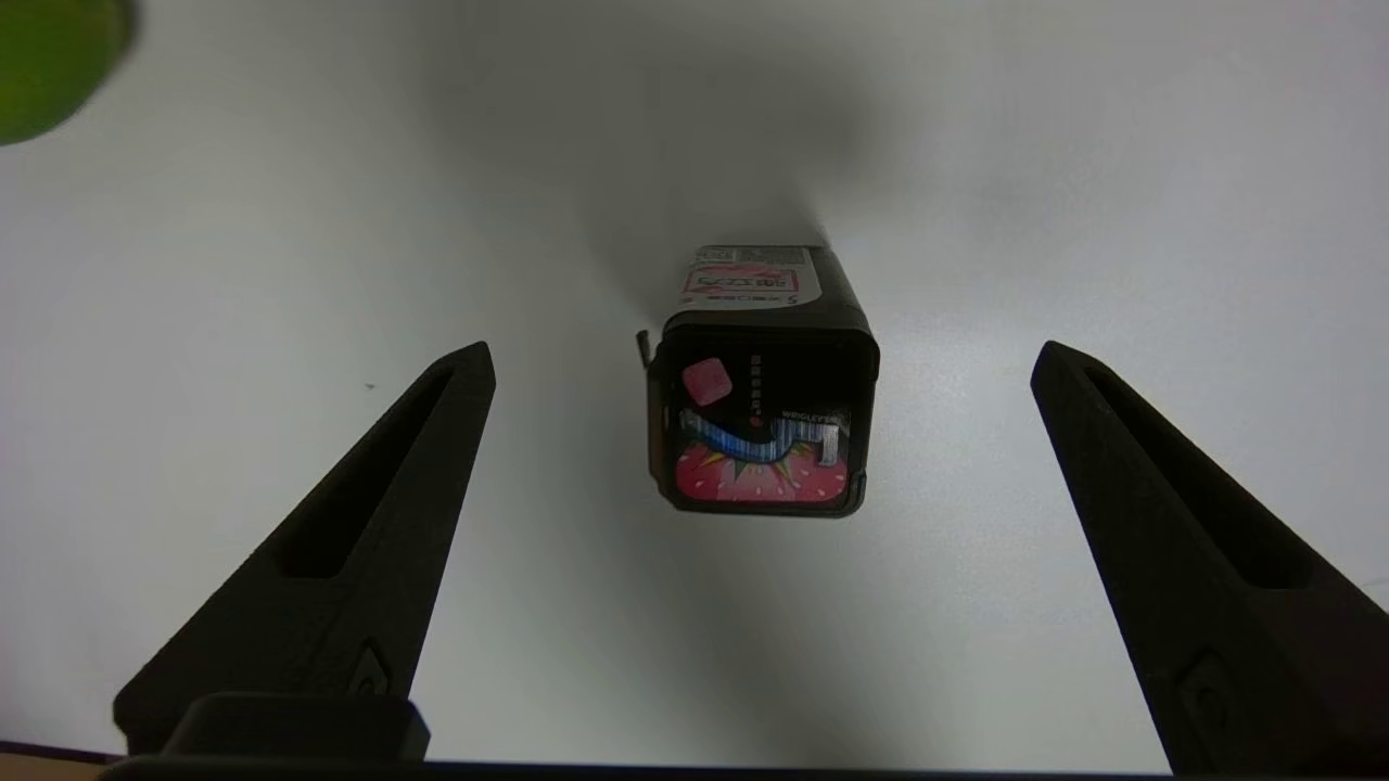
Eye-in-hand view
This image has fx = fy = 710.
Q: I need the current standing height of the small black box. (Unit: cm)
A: I'd say 8 cm.
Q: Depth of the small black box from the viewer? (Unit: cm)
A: Looks like 13 cm.
